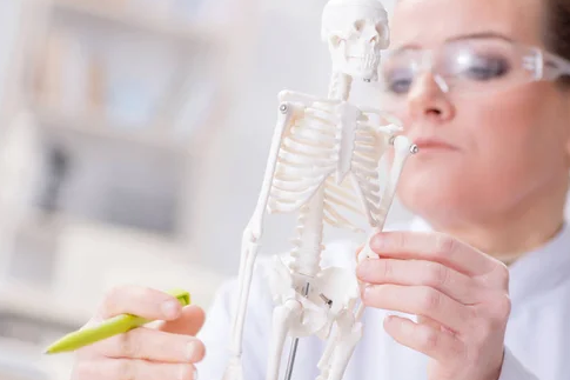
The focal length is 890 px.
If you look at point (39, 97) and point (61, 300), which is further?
point (39, 97)

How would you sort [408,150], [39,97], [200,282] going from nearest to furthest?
[408,150]
[200,282]
[39,97]

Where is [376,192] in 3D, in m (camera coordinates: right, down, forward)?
(0.08, 0.00, 0.76)

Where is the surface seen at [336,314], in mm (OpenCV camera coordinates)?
(44, 105, 746)

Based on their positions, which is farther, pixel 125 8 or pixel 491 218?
pixel 125 8

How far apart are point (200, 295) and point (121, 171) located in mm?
1427

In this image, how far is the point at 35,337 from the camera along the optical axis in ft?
10.3

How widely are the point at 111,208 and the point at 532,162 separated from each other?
2.97 meters

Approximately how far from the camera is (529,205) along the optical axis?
1.35 metres

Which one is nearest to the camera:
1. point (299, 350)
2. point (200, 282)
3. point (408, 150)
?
point (408, 150)

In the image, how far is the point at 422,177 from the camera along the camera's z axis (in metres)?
1.21

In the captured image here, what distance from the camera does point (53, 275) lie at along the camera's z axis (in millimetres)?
4073

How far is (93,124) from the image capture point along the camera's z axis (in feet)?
12.5

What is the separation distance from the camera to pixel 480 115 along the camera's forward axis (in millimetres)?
1250

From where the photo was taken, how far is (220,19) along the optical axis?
3940mm

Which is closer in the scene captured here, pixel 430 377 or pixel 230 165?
pixel 430 377

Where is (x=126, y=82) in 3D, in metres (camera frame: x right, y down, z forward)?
(-0.70, -0.47, 3.96)

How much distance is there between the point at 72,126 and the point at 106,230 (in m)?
0.47

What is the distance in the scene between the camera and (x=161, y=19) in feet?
12.6

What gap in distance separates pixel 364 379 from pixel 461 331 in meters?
0.47

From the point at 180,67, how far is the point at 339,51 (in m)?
3.39

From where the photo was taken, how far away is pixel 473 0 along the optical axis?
1279mm

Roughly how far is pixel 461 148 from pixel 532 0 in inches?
11.6
